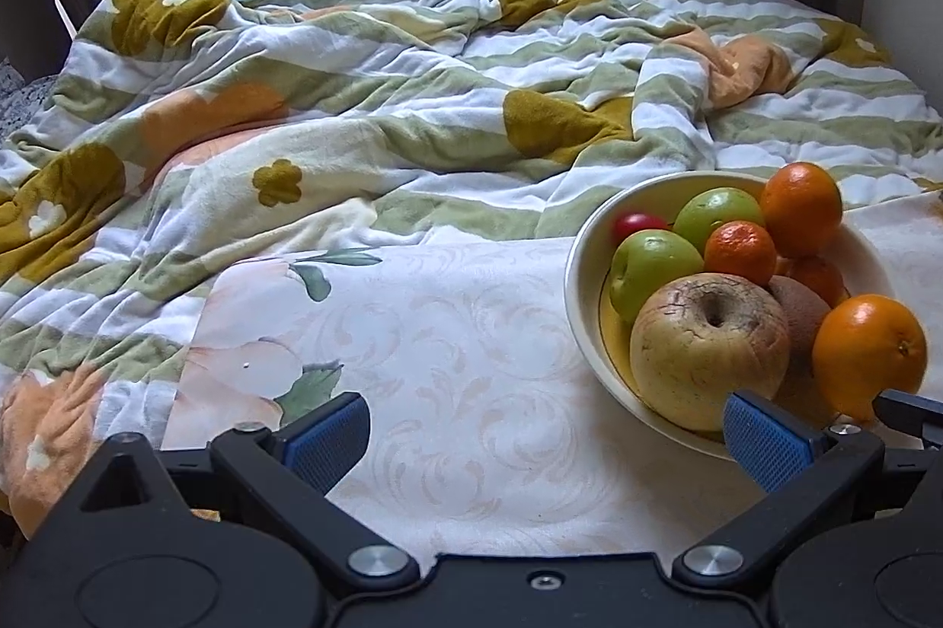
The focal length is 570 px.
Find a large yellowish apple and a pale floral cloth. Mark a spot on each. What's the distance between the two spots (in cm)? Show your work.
Large yellowish apple: pixel (708, 336), depth ≈ 21.6 cm
Pale floral cloth: pixel (501, 446), depth ≈ 26.3 cm
Gap in the image plane ≈ 10.3 cm
Depth gap = 26.3 − 21.6 = 4.7 cm
Straight-line distance = √(gap in the image plane² + depth gap²) = √(10.3² + 4.7²) = 11.3 cm
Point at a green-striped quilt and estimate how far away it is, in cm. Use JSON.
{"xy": [205, 133], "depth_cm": 69.6}
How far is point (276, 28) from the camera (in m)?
0.731
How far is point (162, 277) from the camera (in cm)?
56.0
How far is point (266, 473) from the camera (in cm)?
7.9
